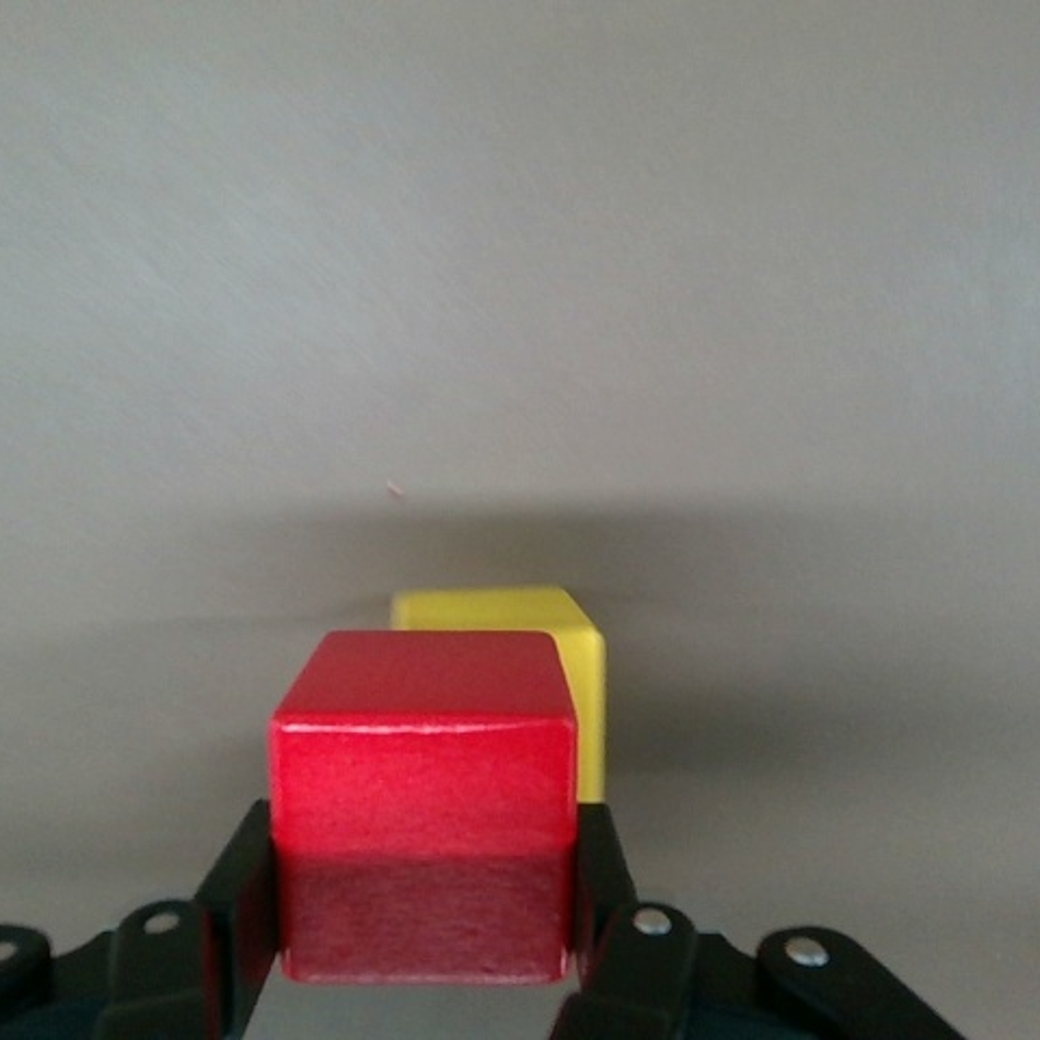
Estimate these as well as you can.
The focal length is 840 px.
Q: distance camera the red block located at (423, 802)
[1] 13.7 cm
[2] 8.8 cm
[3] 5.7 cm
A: [1]
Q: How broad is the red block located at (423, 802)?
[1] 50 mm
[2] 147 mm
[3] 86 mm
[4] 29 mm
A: [1]
